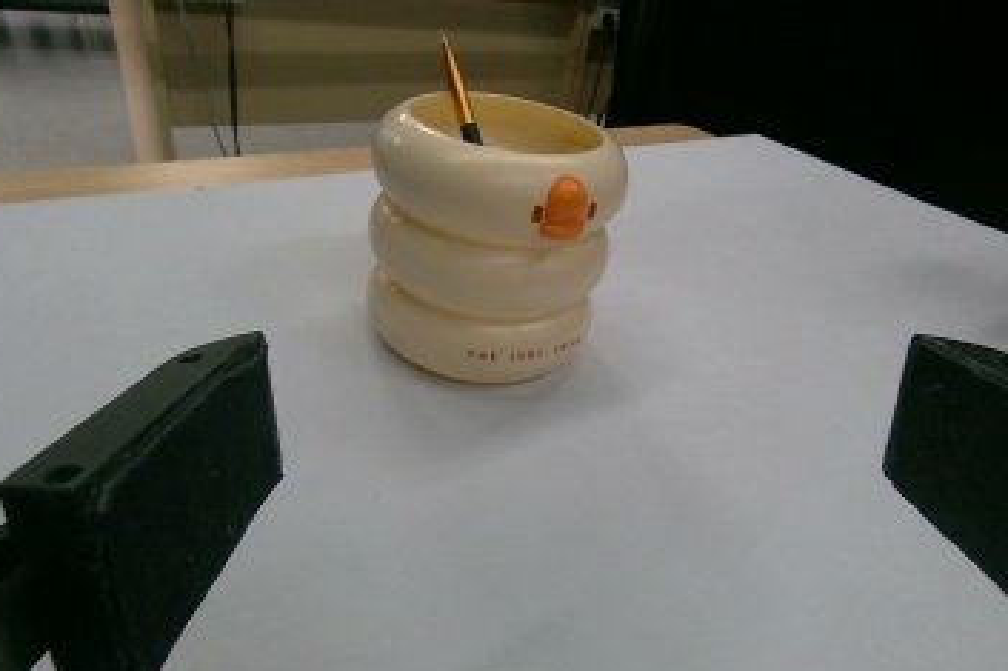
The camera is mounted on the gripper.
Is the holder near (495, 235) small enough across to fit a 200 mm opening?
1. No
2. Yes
2
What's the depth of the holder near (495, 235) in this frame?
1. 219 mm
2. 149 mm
1
